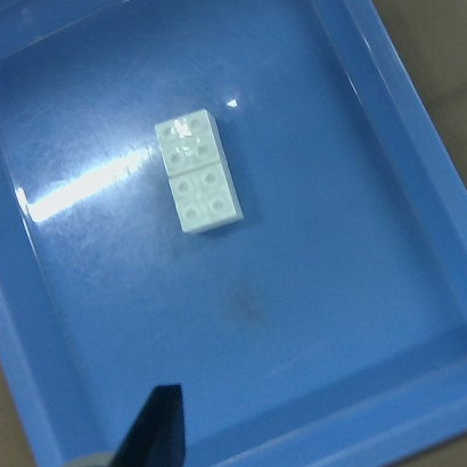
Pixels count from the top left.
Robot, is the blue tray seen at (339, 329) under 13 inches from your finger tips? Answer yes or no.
Yes

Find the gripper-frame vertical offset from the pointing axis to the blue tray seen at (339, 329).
Down: 1.1 inches

